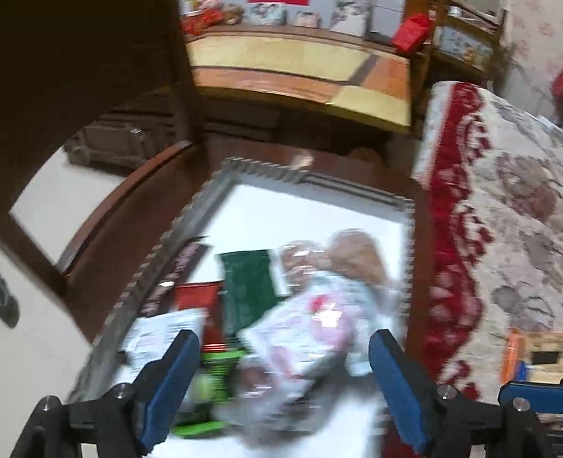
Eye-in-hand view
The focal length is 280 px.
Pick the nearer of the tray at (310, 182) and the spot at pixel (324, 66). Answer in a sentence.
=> Between the spot at pixel (324, 66) and the tray at (310, 182), the nearer to the camera turns out to be the tray at (310, 182).
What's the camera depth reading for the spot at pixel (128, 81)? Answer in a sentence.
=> The spot at pixel (128, 81) sits 0.28 meters from the camera.
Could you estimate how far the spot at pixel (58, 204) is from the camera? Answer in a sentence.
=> From where the picture was taken, the spot at pixel (58, 204) is about 0.98 meters away.
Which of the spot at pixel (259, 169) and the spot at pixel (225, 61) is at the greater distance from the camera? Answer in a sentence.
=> Between the spot at pixel (259, 169) and the spot at pixel (225, 61), the more distant from the lens is the spot at pixel (225, 61).
